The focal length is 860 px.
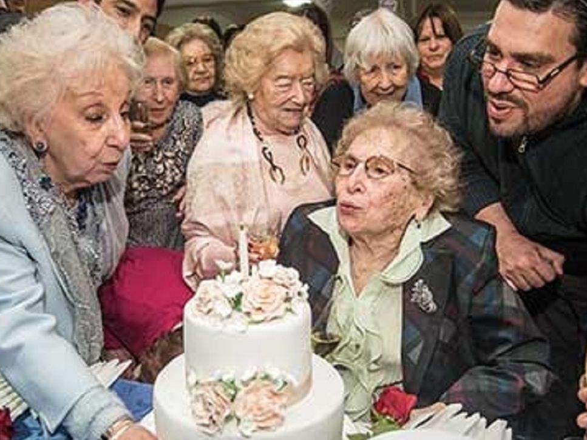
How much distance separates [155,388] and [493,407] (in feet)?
2.43

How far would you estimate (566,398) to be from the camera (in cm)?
197

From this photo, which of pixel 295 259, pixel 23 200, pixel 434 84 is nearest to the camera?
pixel 23 200

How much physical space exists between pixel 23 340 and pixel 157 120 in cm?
122

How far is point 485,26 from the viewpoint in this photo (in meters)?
2.23

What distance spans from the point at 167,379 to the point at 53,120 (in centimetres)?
64

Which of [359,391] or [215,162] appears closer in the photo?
[359,391]

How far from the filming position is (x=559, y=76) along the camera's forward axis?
5.71 feet

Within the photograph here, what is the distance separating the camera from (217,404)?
1.16 metres

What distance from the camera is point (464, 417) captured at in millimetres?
1589

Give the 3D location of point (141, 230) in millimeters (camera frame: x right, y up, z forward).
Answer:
(-448, -30, 2515)

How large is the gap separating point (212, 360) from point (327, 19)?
2.90 m

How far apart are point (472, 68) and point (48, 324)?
1196mm

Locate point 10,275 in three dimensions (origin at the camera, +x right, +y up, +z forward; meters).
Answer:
(-0.52, -0.10, 1.57)

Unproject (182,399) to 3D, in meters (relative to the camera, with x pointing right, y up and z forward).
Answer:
(-0.16, -0.26, 1.25)

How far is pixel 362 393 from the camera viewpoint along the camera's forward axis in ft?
5.79

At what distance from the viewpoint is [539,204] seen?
201 centimetres

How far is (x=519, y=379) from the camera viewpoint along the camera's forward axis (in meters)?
1.74

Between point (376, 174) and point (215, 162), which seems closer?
point (376, 174)

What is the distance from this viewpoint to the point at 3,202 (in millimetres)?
1591

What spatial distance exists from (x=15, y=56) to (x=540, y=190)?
3.87 ft

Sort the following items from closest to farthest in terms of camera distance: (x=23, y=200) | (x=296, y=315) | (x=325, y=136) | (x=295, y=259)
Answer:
(x=296, y=315), (x=23, y=200), (x=295, y=259), (x=325, y=136)

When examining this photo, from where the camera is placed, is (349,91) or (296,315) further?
(349,91)
